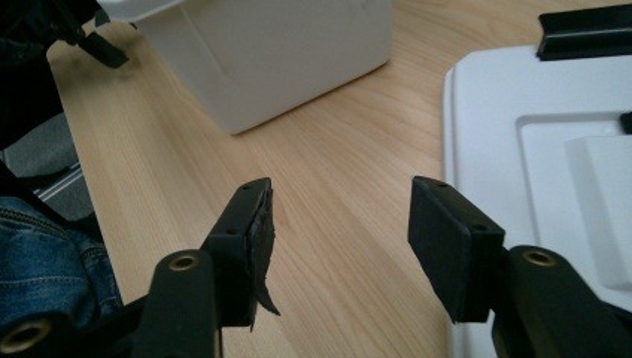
Distance (the surface at (456, 108), the lid at (537, 149)) (centimetres) = 5.1
the bin at (283, 51) z distance from camera (centimetres) = 22.1
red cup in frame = No.
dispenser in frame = No.
